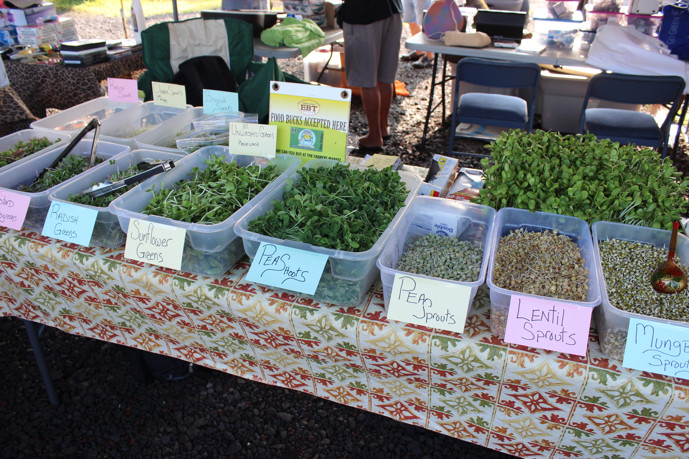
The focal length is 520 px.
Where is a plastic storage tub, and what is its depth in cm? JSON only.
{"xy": [200, 237], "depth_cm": 115.7}
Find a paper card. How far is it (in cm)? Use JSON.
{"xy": [548, 325], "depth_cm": 98.9}
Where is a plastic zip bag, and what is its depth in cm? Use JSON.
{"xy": [224, 119], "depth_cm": 171.2}
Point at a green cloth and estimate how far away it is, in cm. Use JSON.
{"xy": [295, 35], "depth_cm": 307.8}
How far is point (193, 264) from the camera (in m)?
1.209
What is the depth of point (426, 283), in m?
1.032
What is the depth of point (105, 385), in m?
1.814
